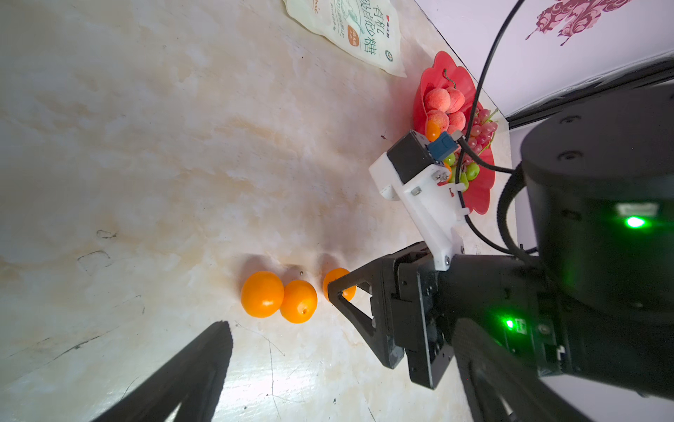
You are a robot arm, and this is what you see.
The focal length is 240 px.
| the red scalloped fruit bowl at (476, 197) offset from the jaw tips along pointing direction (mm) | 313 |
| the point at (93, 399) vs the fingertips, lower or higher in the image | lower |
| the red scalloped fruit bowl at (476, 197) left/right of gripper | right |
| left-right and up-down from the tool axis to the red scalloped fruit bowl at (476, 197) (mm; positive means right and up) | 246, -95 |
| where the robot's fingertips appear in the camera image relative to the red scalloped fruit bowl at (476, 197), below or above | below |
